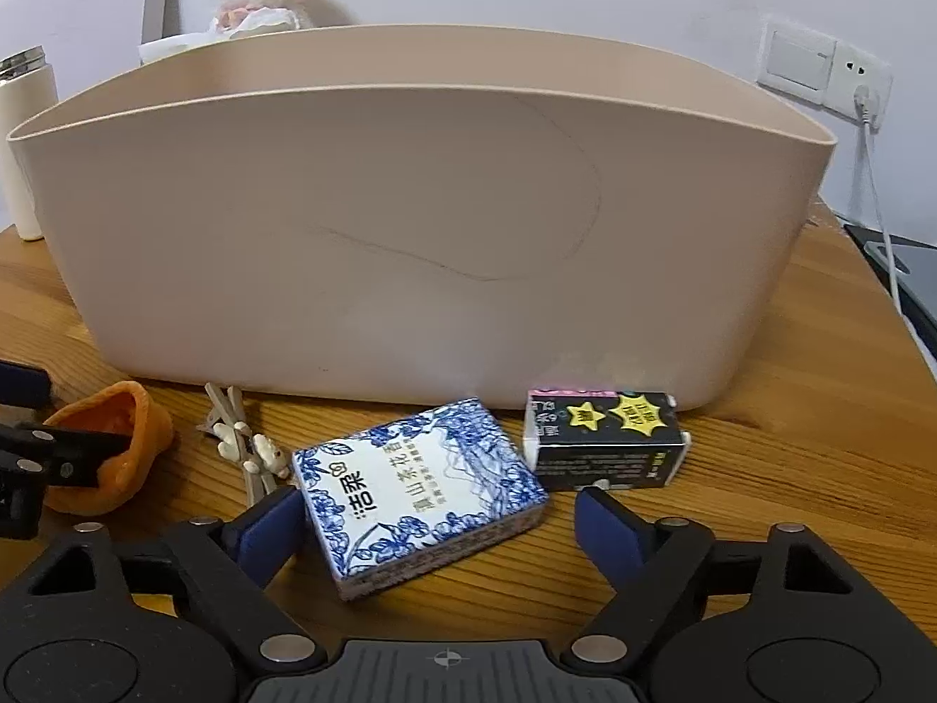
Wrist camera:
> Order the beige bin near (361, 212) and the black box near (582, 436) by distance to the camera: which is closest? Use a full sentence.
Comparing the beige bin near (361, 212) and the black box near (582, 436), the smaller distance from the camera belongs to the beige bin.
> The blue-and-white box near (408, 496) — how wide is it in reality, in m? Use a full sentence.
The true width of the blue-and-white box near (408, 496) is 0.061 meters.
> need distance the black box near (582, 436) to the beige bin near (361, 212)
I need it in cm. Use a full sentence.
Going straight from the black box near (582, 436) to the beige bin near (361, 212) covers 9.2 centimeters.
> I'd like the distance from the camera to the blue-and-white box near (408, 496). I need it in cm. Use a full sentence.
In this image, the depth of the blue-and-white box near (408, 496) is roughly 14.1 centimeters.
